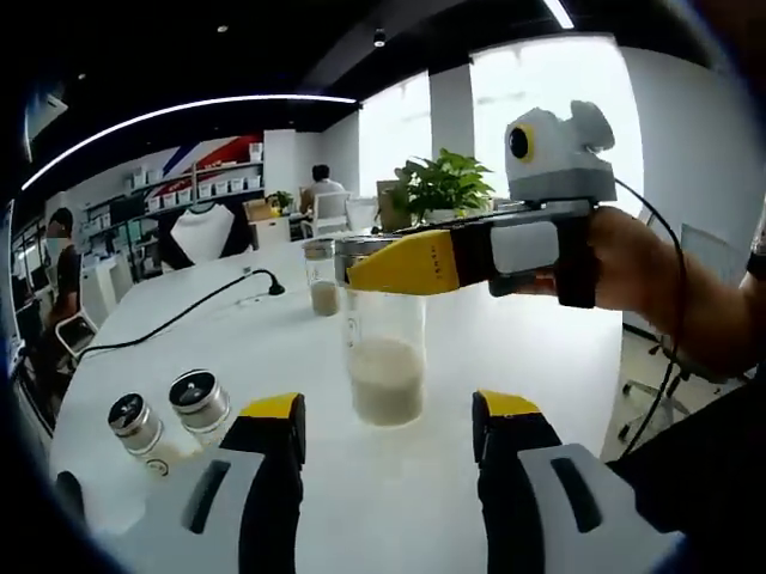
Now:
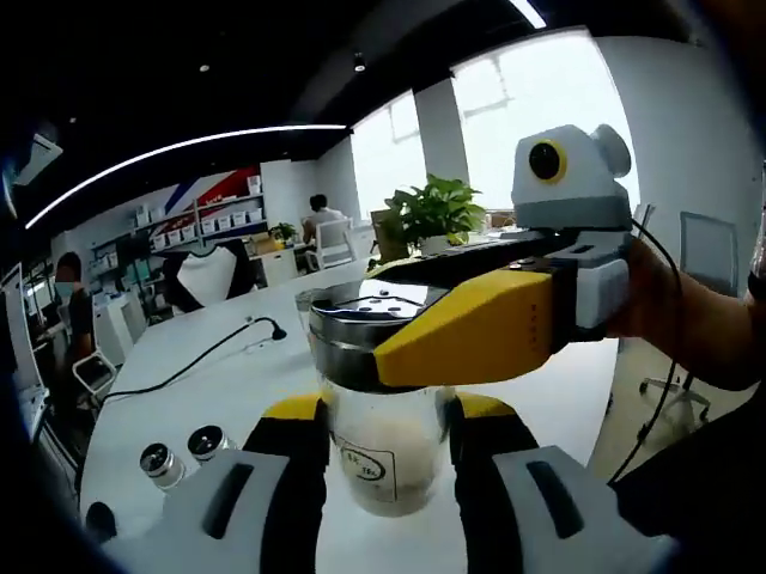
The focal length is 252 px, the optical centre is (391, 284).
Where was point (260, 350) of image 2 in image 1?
[255, 304]
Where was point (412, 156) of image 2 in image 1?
[419, 135]
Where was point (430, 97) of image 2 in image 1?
[445, 80]
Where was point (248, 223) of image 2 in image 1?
[245, 189]
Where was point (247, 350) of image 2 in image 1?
[240, 304]
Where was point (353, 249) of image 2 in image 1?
[351, 220]
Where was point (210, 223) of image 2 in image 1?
[207, 187]
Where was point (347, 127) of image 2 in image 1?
[357, 102]
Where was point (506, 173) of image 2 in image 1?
hidden
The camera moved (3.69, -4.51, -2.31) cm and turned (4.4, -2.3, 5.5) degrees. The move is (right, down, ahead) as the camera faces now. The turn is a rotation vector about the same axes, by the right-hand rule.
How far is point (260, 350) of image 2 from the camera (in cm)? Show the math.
Match in image 1: (255, 304)
Lens distortion: too large to triangulate
Depth ≈ 49.2 cm
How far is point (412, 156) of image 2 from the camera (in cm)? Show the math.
Match in image 1: (419, 135)
Lens distortion: too large to triangulate
Depth ≈ 309.4 cm
